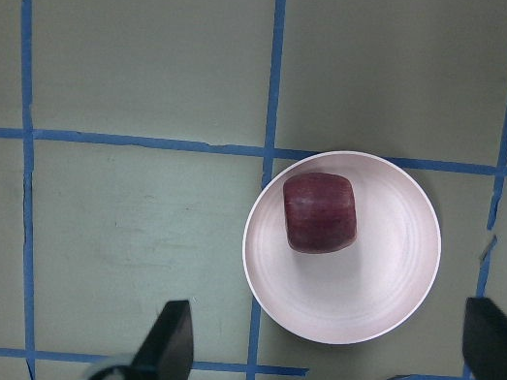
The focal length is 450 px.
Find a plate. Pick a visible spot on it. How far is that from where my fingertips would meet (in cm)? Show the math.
Where the fingertips would meet: at (326, 311), depth ≈ 15.9 cm
Plate: at (347, 296), depth ≈ 47.4 cm
Forward = object depth - fingertip depth = 47.4 - 15.9 = 31.5 cm
Right of the fingertips ≈ 4.5 cm
Down from the fingertips ≈ 6.0 cm
Total distance = √(forward² + right² + down²) = √(31.5² + 4.5² + 6.0²) = 32.4 cm
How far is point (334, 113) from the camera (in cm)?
44.8
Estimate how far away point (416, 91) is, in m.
0.446
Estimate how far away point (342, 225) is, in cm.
38.8
